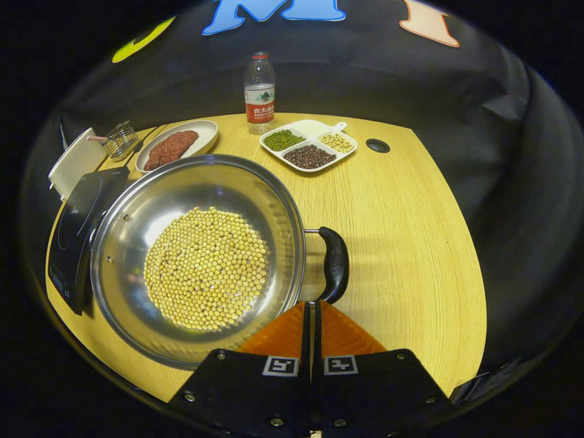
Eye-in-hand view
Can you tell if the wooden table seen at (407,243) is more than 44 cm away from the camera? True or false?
false
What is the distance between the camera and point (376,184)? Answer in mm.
The camera is 295 mm from point (376,184).
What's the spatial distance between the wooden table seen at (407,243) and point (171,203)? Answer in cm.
Best guess: 33.1 cm.
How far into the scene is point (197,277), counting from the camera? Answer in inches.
Somewhere near 7.8 in.
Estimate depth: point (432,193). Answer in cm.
28.3 cm from the camera.
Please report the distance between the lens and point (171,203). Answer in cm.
Approximately 23.7 cm.
